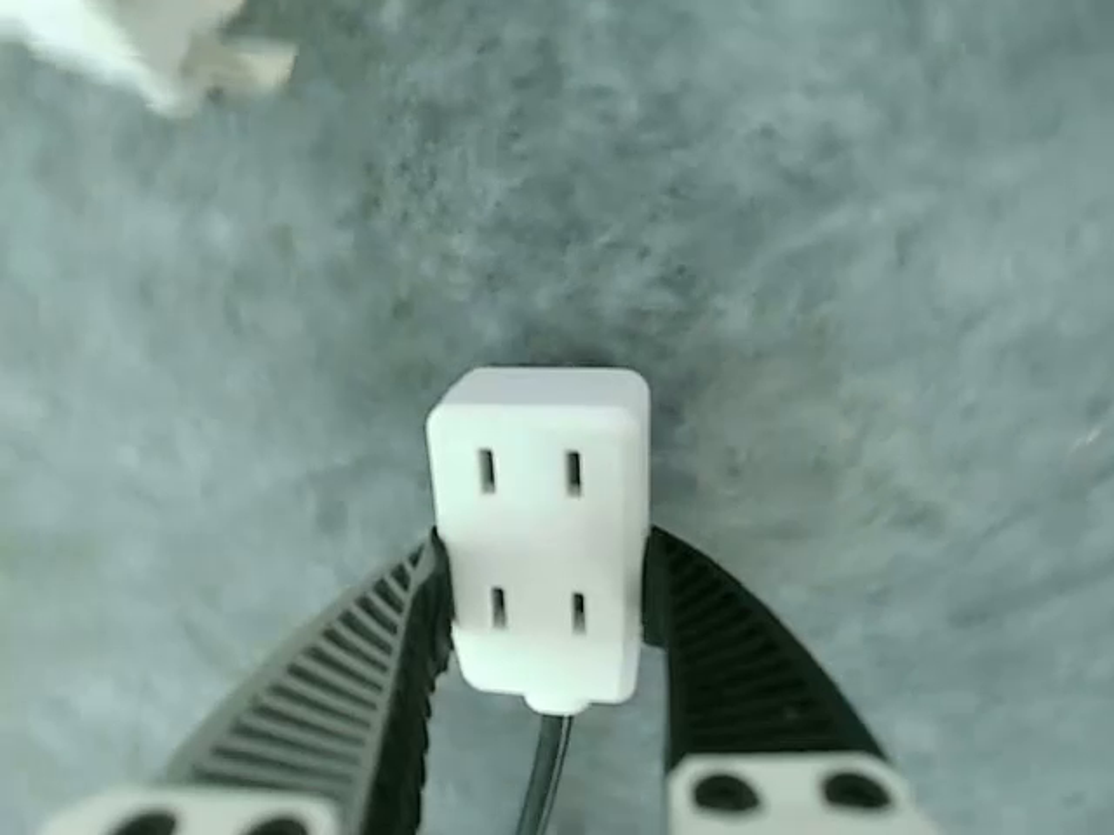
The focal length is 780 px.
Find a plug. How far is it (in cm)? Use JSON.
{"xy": [540, 451], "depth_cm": 10.4}
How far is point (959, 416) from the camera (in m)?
0.131
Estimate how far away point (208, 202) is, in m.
0.118
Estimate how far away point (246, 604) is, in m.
0.139
